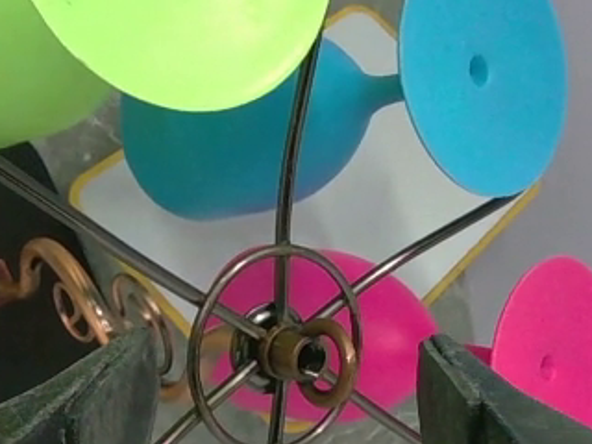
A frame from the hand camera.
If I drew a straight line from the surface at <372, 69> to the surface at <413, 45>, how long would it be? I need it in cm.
38
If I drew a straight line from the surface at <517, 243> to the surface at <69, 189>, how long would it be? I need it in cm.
40
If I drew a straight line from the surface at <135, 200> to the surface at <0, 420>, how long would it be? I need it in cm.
37
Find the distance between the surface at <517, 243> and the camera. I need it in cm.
67
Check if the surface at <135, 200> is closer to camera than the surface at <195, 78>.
No
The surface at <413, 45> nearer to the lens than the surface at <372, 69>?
Yes
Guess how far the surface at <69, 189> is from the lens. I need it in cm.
48
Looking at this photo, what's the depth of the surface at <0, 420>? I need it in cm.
10
